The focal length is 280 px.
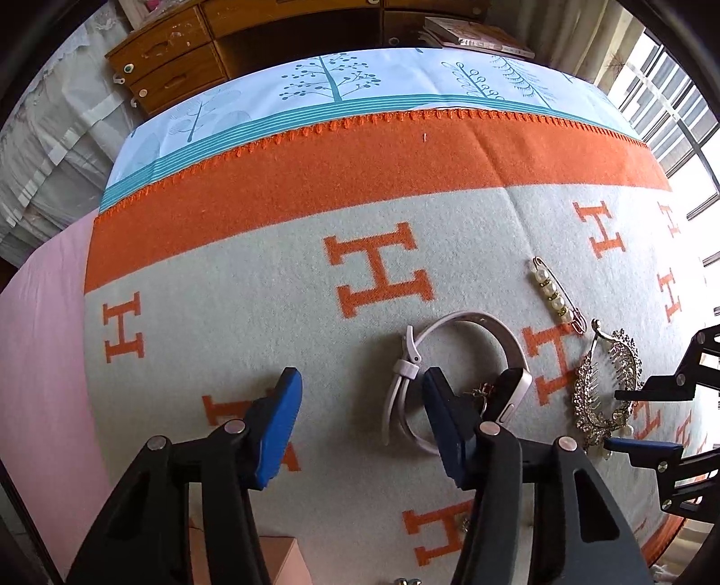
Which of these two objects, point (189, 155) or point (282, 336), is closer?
point (282, 336)

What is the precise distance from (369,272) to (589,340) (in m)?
0.140

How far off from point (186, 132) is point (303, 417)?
24.5 centimetres

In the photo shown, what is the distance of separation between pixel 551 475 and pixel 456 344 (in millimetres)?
80

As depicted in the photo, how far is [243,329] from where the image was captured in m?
0.133

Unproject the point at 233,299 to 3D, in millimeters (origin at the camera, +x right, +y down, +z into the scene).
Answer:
(-66, -3, 137)

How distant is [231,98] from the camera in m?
0.181

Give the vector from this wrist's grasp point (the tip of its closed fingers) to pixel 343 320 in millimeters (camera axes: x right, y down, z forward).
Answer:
(-7, -28, 2)

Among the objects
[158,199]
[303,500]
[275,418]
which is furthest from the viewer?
[158,199]

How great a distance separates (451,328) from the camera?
130 millimetres

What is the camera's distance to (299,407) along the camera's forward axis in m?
0.114

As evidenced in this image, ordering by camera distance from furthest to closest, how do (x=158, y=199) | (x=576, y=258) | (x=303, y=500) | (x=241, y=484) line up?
(x=158, y=199), (x=576, y=258), (x=303, y=500), (x=241, y=484)

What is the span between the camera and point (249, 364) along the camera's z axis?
0.129m

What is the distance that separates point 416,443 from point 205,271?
14.4 centimetres

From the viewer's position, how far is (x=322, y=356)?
129mm

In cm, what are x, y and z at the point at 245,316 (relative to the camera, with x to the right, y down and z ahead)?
(-5.8, 0.6, 13.5)

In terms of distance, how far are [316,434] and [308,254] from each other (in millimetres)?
90

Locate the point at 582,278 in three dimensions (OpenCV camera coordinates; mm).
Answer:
(141, -17, 132)

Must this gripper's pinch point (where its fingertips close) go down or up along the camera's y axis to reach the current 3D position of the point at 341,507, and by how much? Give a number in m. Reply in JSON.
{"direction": "down", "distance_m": 0.067}

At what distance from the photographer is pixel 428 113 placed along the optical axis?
0.161m

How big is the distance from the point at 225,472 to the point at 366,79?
0.267 metres

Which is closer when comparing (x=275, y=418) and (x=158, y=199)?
(x=275, y=418)

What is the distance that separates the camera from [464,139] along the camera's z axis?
15.6cm

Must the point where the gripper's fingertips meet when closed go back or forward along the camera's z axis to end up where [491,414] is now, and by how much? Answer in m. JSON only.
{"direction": "back", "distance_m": 0.025}

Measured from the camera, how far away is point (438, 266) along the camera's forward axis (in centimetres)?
13.7

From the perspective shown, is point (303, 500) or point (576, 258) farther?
point (576, 258)

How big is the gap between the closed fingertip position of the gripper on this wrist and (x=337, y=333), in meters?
0.023
